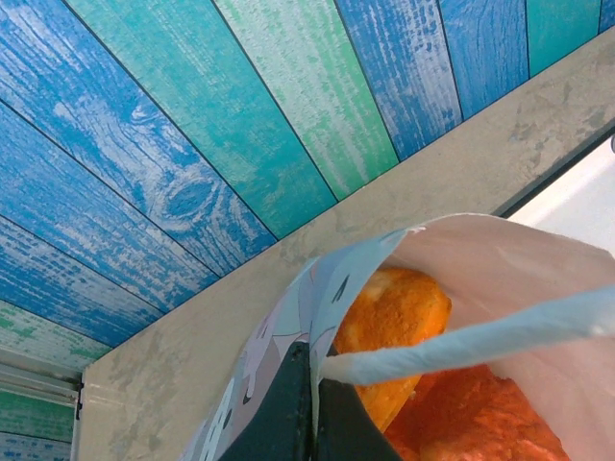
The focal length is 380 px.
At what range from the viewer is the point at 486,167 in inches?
15.93

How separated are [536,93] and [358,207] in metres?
0.243

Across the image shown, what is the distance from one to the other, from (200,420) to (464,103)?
18.58 inches

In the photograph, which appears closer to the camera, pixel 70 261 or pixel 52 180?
pixel 52 180

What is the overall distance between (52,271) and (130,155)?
175mm

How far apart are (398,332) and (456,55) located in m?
0.376

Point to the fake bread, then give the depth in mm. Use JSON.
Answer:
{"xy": [396, 311], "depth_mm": 159}

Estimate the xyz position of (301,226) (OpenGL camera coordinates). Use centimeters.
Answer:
(-1.1, 0.6, -50.0)

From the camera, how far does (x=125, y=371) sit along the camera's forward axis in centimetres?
47.3

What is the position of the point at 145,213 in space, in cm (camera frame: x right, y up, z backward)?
(-18.2, 1.9, -41.7)

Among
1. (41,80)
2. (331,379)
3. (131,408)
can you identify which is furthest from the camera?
(131,408)

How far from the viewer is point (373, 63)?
391 mm

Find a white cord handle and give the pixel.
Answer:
(480, 337)

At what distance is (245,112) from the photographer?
382 millimetres

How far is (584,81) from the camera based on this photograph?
0.409 metres

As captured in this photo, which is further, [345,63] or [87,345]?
[87,345]

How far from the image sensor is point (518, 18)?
40.9 centimetres

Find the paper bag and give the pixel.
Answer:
[288,317]

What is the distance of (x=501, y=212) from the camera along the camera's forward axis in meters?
0.367

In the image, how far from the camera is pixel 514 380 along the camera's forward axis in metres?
0.174
